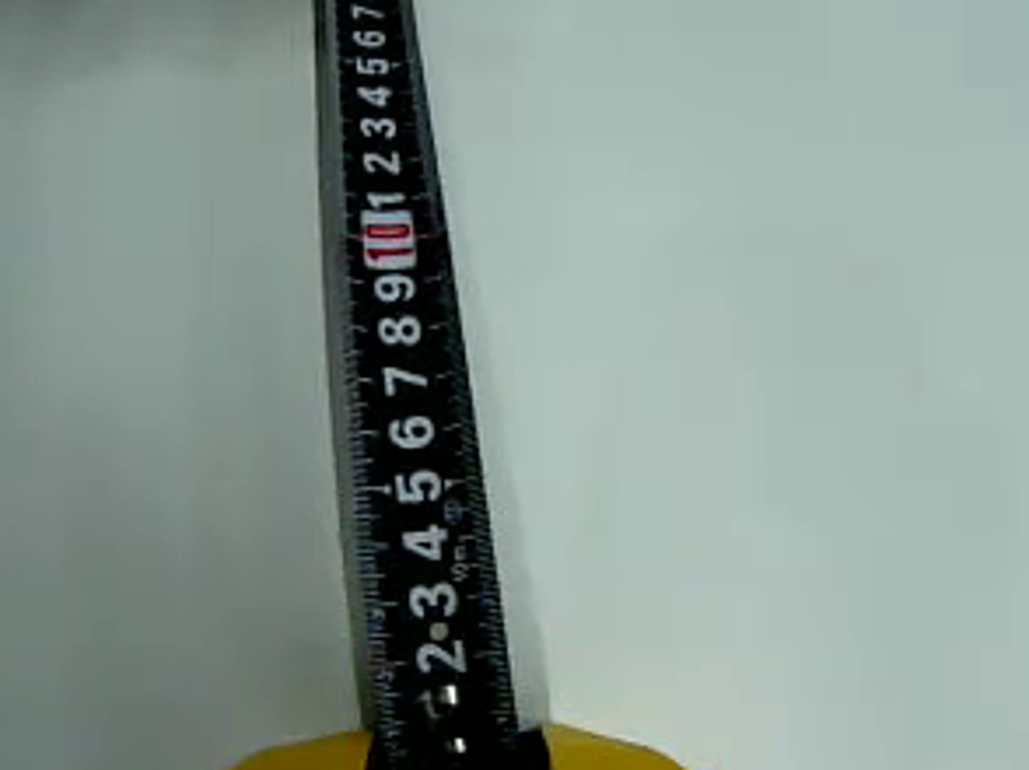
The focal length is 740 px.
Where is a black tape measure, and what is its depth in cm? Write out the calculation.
Pixel: (418, 505)
Endpoints: (337, 366), (462, 348)
Size in pixels = sqrt((462 - 337)**2 + (366 - 348)**2) = 126 px
True size ~ 2.1 cm
Distance = focal length * true size / size in pixels = 740 * 2.1 / 126 = 12.3 cm
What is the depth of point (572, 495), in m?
0.135
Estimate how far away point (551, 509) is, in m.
0.135
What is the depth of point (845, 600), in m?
0.127
